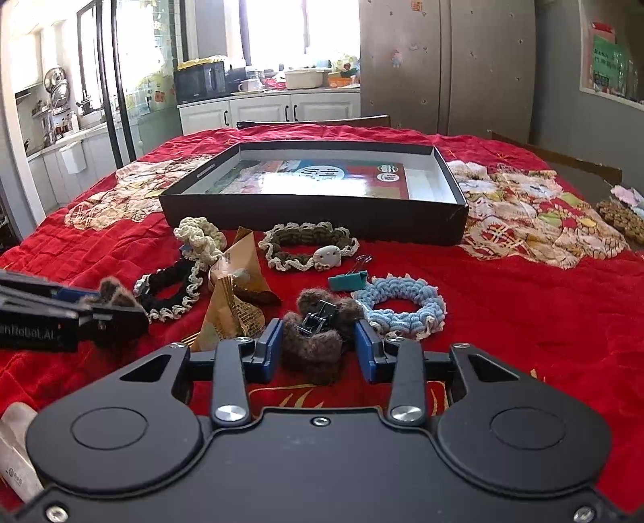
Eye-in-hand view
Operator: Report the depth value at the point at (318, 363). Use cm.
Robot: roughly 14.5cm
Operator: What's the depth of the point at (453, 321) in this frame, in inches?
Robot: roughly 7.3in
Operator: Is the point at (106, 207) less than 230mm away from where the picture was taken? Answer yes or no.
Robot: no
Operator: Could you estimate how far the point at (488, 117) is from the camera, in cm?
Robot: roughly 121.0cm
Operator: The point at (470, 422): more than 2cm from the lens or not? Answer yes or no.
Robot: yes
